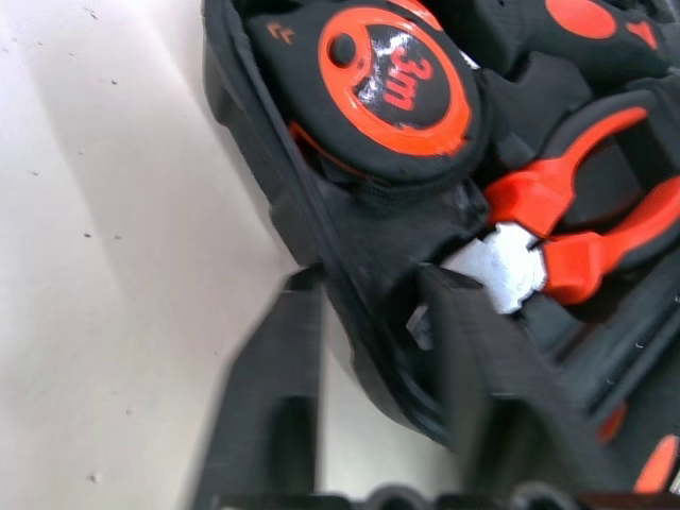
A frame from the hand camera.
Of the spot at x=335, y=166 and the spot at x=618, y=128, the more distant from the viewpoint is the spot at x=618, y=128.
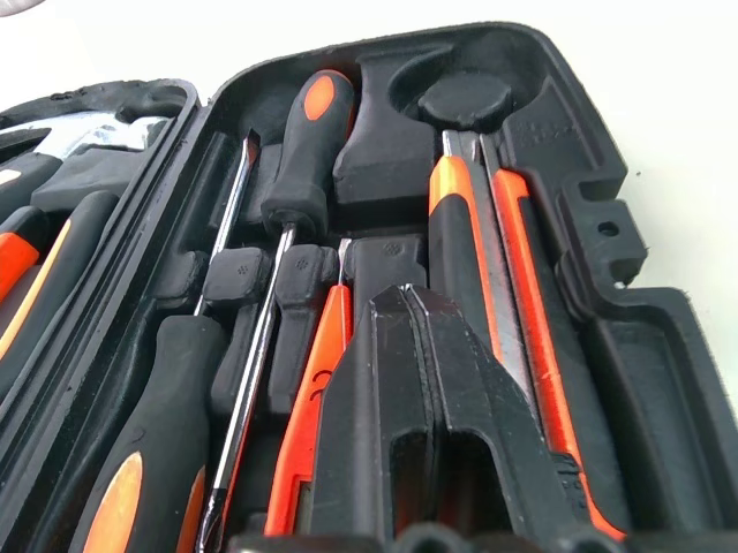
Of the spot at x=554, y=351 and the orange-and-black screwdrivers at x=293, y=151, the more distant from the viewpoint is the orange-and-black screwdrivers at x=293, y=151.
